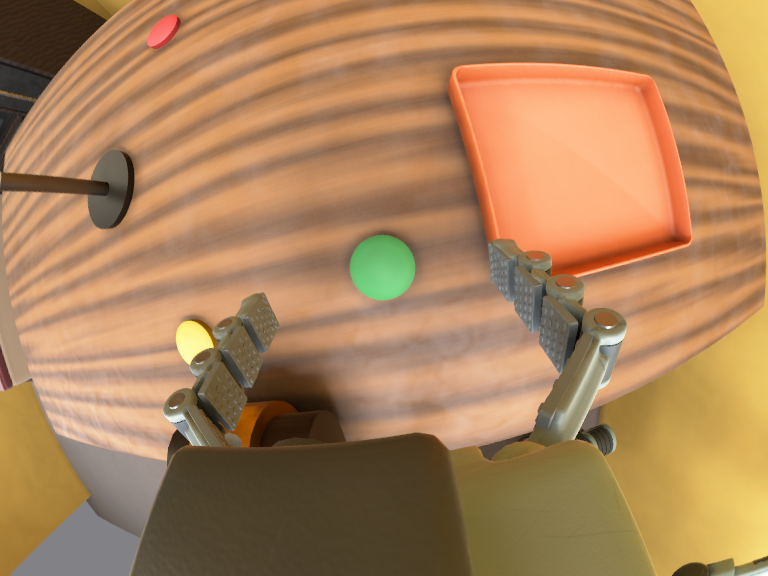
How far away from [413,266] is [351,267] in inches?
1.78

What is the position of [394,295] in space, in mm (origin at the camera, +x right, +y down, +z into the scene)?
(8, 6, 220)

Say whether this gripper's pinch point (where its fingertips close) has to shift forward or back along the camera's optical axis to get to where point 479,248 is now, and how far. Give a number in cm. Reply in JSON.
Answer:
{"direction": "forward", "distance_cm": 7.0}

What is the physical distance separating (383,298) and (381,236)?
45mm

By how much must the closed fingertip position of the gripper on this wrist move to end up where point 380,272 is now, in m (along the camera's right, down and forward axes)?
(0.001, -0.010, 0.065)

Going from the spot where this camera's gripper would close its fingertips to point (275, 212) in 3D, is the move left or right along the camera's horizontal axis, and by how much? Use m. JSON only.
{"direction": "left", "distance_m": 0.083}

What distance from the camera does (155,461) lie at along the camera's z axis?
4.271 ft

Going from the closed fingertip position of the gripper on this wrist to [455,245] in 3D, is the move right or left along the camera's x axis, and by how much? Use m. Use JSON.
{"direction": "right", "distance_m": 0.058}

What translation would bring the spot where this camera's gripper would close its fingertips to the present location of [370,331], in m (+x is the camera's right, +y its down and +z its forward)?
(-0.007, 0.036, 0.085)

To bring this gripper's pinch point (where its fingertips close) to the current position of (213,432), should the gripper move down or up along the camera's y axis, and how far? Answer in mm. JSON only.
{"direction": "down", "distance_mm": 43}

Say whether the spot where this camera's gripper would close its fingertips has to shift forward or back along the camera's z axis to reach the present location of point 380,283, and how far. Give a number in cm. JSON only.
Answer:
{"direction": "forward", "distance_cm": 6.6}

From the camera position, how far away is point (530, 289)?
100 millimetres

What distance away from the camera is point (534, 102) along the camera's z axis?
193 millimetres

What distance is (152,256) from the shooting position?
236 mm

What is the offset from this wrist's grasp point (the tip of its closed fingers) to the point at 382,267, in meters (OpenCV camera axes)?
(0.002, -0.014, 0.065)

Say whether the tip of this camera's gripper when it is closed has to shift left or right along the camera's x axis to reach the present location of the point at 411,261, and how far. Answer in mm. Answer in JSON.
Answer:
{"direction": "right", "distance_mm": 23}

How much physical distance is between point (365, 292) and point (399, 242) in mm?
44

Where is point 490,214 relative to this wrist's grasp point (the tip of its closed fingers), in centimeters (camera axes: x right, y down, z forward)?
(7.6, -4.8, 4.0)

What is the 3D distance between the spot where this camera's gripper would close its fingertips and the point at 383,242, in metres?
0.070

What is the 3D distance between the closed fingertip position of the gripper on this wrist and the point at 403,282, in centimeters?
6.8
